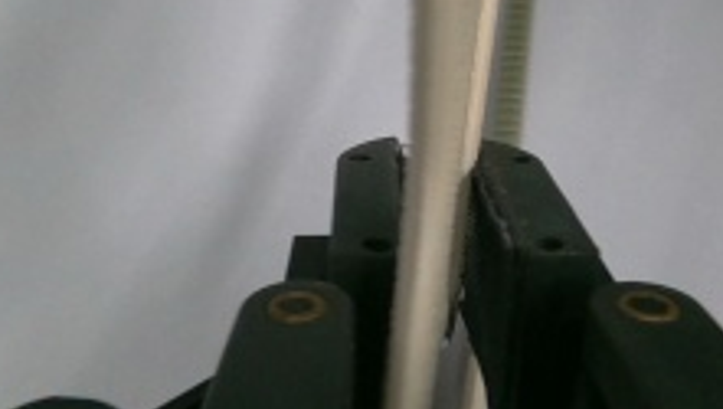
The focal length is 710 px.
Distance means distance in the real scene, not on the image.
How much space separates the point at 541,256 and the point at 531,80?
9.9 cm

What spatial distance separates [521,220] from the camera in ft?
0.28

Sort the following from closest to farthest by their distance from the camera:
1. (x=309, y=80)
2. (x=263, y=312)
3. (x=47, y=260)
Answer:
(x=263, y=312) < (x=47, y=260) < (x=309, y=80)

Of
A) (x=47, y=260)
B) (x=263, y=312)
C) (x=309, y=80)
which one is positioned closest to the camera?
(x=263, y=312)

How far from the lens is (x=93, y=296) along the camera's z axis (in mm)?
134

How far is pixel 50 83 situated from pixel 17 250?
33mm

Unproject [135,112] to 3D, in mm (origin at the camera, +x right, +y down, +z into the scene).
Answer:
(-45, -18, 143)

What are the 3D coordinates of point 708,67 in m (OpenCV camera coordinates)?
(0.092, -0.036, 0.184)

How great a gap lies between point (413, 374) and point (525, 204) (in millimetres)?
26

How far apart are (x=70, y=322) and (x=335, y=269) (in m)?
0.07

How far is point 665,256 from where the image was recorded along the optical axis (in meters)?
0.17

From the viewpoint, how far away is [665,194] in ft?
0.57

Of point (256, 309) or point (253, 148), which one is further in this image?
point (253, 148)

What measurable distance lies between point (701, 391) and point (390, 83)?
109mm

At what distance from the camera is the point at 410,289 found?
85mm

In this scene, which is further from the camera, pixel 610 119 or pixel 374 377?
pixel 610 119

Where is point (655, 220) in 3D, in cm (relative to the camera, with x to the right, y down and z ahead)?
(7.2, 0.4, 17.1)

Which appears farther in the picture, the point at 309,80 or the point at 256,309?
the point at 309,80

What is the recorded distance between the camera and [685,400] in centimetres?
6.0

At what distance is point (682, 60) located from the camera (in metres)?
0.18

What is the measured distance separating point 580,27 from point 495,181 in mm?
97

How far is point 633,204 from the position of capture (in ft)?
0.56

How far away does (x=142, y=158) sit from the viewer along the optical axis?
0.14 m
